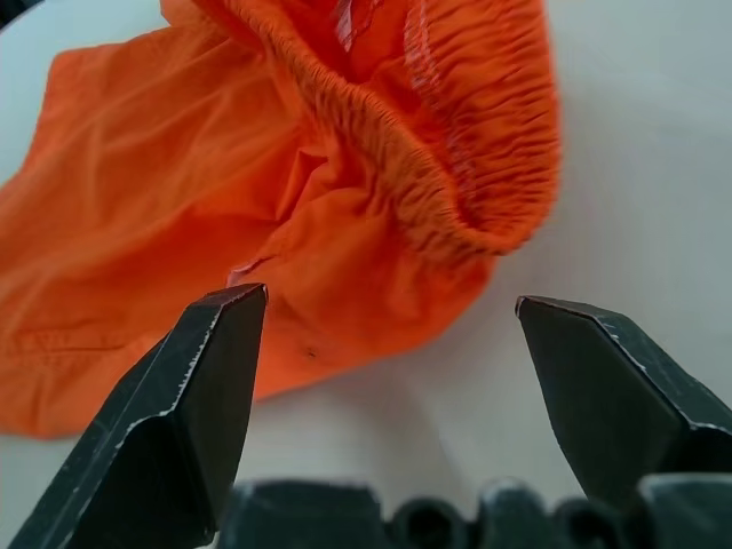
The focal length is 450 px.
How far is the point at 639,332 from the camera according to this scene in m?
0.070

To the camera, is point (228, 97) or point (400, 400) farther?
point (228, 97)

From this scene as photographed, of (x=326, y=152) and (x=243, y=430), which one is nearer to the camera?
(x=243, y=430)

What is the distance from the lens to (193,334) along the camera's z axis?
0.223 feet

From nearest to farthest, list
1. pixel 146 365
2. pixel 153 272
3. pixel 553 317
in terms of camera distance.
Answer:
pixel 146 365 → pixel 553 317 → pixel 153 272

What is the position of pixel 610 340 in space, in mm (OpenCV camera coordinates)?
(39, 11, 69)

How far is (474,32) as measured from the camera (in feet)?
0.384

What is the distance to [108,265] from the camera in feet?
0.622

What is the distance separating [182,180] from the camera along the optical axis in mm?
206

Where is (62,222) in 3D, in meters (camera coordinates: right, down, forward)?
(-0.153, -0.025, 0.230)

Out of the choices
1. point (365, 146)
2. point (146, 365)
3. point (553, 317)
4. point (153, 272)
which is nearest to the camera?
point (146, 365)

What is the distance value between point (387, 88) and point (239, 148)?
0.079 meters

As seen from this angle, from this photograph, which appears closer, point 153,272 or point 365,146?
point 365,146

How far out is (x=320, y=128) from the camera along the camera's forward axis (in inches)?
6.03

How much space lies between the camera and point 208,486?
2.48 inches

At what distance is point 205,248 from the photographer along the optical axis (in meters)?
0.187

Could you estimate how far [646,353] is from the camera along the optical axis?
6.6 centimetres

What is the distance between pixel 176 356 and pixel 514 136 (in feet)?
0.297

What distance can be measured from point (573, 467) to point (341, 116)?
10.3 centimetres

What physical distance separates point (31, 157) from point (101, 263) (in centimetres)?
13.8

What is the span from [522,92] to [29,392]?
0.217 meters

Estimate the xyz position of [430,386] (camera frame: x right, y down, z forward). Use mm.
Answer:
(21, 33, 131)

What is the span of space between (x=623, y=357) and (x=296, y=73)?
0.124 metres
